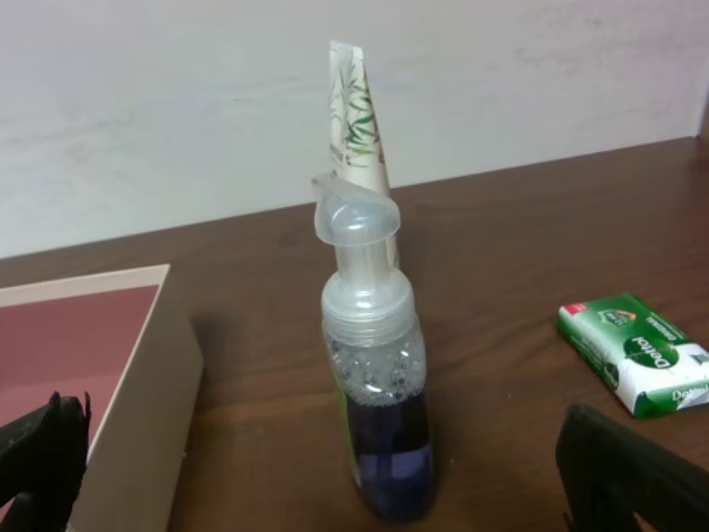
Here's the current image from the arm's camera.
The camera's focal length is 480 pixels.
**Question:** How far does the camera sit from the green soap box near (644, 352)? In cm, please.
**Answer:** Somewhere near 30.1cm.

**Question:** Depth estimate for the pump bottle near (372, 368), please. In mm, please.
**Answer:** The pump bottle near (372, 368) sits about 201mm away.

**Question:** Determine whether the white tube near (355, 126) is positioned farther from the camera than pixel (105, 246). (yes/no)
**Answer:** no

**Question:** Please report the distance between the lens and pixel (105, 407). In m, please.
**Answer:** Roughly 0.338m.

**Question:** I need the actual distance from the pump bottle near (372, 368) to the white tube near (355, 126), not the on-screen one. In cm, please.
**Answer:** roughly 15.4cm

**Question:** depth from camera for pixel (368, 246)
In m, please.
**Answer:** Around 0.186m.

